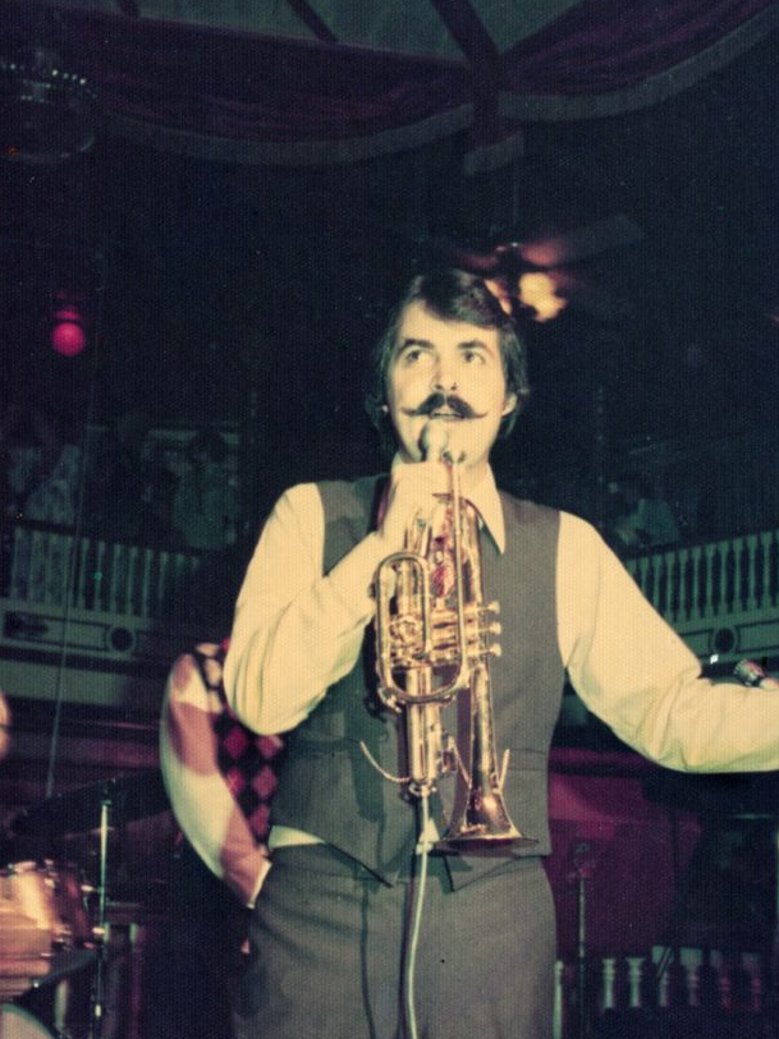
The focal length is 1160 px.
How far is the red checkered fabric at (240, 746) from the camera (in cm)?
212.3
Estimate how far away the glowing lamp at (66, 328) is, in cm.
528.1
